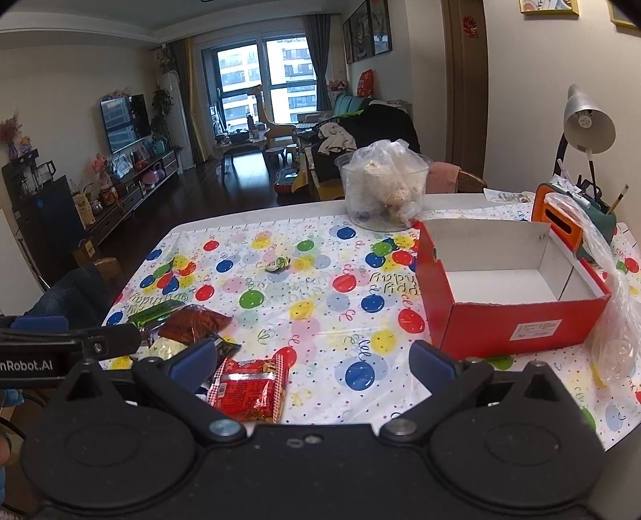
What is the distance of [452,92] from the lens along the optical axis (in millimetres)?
1846

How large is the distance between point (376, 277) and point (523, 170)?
932mm

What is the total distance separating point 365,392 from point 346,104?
12.624 feet

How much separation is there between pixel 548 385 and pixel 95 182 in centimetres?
359.1

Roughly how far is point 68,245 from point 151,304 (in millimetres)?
2076

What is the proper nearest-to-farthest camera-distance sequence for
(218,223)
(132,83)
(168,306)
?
1. (168,306)
2. (218,223)
3. (132,83)

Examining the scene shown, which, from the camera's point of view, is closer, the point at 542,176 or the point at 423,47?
the point at 542,176

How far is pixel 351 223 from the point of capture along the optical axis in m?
0.715

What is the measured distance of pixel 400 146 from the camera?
23.30 inches

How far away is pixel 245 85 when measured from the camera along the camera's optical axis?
4.177m

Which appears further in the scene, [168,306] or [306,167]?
[306,167]

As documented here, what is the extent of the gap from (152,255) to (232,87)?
186.76 inches

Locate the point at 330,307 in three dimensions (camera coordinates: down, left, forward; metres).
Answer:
(0.056, -0.025, 0.485)

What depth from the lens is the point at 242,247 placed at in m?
0.676

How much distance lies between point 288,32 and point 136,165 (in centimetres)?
309.4

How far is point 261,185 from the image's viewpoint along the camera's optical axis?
3197 mm

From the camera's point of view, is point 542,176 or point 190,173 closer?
point 542,176

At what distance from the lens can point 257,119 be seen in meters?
4.347

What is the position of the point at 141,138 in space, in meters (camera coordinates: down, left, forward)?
(-1.898, 2.436, 3.381)

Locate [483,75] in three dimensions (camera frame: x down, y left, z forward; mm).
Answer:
(-1630, -1383, 1763)

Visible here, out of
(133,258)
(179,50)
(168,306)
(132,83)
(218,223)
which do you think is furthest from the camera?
(179,50)

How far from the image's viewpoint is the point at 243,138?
3.310 meters

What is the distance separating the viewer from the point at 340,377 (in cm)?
37.6
